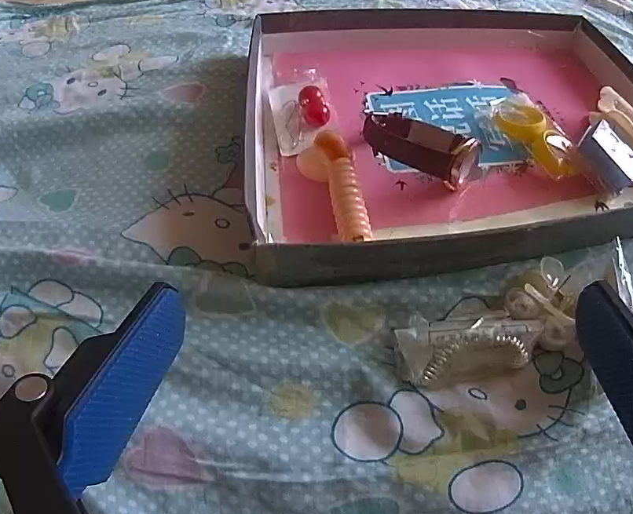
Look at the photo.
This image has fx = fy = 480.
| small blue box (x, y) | [610, 155] |
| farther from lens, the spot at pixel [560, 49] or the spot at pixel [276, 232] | The spot at pixel [560, 49]. |
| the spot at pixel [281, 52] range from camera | 36.3 cm. |
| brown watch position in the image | [426, 147] |
